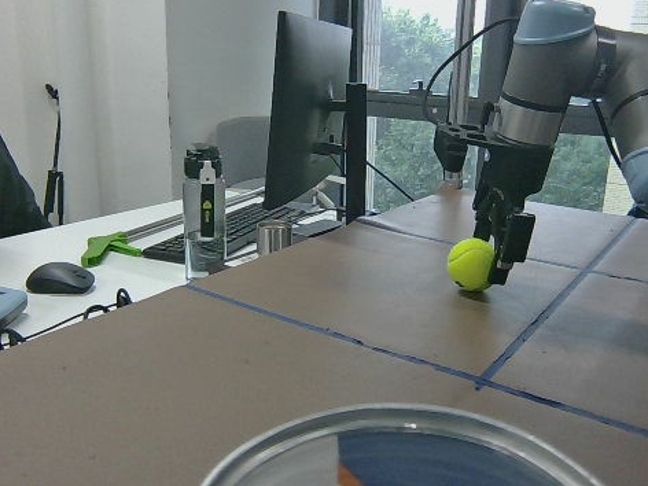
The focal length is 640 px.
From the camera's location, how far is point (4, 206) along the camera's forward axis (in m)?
1.35

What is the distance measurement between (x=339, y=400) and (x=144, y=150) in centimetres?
208.4

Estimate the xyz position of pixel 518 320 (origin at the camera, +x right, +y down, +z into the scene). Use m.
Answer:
(0.222, 0.089, 0.721)

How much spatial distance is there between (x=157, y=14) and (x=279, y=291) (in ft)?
5.86

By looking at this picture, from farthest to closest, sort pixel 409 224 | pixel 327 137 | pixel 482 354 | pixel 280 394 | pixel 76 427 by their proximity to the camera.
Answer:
pixel 327 137, pixel 409 224, pixel 482 354, pixel 280 394, pixel 76 427

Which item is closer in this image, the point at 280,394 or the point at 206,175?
the point at 280,394

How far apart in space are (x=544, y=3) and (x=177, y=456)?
0.55 meters

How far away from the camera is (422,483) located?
44.6 cm

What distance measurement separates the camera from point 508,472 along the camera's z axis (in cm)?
45.9

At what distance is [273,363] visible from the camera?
2.013 feet

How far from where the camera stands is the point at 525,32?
26.23 inches

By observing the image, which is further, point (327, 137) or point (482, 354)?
point (327, 137)

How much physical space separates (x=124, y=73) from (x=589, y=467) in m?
2.31

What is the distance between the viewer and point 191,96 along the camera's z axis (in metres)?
2.41

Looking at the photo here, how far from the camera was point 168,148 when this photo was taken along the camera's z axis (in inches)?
93.98

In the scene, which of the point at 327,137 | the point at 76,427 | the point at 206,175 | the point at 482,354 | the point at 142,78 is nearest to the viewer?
the point at 76,427

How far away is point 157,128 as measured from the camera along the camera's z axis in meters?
2.39

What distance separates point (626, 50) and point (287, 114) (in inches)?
21.69

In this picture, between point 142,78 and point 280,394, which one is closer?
point 280,394

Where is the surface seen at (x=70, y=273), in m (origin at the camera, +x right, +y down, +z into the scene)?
(-0.411, 0.050, 1.056)

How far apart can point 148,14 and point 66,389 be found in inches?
78.89

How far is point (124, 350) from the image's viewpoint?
2.078 ft

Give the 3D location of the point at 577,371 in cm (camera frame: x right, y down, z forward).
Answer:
(24.4, 12.4, 60.7)
